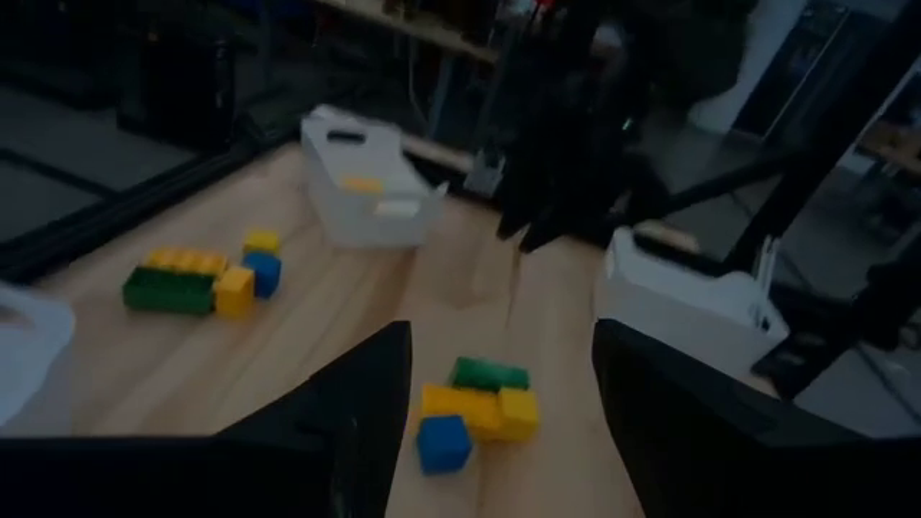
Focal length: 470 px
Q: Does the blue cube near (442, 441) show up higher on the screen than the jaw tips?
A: no
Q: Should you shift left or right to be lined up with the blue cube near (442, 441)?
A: left
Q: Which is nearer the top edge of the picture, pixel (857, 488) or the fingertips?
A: the fingertips
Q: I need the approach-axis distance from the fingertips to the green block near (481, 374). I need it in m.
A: about 0.239 m
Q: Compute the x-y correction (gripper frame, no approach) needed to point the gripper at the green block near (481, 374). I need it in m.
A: right 0.004 m, down 0.165 m
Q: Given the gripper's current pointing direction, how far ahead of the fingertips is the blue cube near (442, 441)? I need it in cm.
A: about 17.0 cm
